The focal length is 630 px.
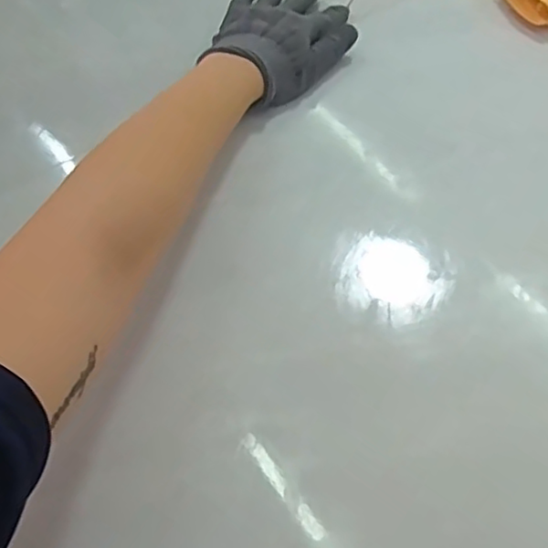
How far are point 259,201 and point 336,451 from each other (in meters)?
0.184

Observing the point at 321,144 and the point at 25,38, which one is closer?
the point at 321,144

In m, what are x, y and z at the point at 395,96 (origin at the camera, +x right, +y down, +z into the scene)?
(0.100, -0.147, 0.522)

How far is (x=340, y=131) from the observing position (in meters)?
0.497

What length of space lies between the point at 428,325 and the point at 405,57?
262mm

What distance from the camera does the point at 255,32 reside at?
1.629 feet

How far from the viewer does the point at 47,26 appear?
1.859 ft

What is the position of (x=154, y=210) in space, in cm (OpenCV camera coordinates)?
(-6.5, -3.5, 34.2)

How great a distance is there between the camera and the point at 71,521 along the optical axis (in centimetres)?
34.1

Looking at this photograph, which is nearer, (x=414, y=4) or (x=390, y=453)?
(x=390, y=453)

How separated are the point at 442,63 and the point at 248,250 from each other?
255mm

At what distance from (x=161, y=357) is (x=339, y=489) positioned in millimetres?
129

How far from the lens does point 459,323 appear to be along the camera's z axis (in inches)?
15.78

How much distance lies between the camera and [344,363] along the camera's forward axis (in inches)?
15.29

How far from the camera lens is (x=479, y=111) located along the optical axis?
0.513m

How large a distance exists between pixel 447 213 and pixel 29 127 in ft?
1.149

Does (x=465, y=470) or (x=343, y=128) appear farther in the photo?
(x=343, y=128)

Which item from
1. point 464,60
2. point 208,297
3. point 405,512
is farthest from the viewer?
point 464,60

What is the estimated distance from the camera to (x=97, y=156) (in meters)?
0.341

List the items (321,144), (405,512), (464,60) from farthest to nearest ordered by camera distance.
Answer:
(464,60), (321,144), (405,512)

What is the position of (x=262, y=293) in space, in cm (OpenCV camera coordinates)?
(-0.8, 1.2, 41.6)

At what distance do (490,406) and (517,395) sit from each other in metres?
0.016

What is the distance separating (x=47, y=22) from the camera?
570 mm
